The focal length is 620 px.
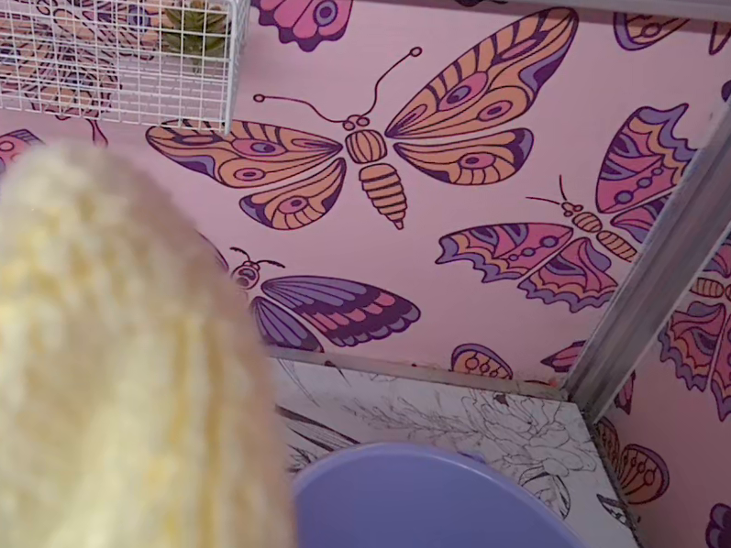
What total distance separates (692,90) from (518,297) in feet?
0.759

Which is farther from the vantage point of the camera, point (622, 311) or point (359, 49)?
point (622, 311)

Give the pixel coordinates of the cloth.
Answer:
(71,453)

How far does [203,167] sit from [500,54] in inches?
10.97

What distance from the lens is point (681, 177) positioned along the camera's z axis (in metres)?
0.653

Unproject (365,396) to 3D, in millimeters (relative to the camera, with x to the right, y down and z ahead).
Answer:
(-7, 121, 693)

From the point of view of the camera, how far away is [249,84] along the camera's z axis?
1.822ft

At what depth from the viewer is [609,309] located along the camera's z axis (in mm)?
742

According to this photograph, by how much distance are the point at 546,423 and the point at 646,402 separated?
9.3cm

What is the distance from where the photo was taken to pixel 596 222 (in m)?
0.675

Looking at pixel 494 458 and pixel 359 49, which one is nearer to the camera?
pixel 359 49

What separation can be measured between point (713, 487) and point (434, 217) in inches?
12.24

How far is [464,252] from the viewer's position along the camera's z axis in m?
0.683

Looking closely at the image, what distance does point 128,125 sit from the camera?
1.839 ft

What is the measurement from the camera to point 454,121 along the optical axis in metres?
0.596

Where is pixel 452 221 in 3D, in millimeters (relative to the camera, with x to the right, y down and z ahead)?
(77, -50, 660)

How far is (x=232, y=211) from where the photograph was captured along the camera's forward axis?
2.056 feet
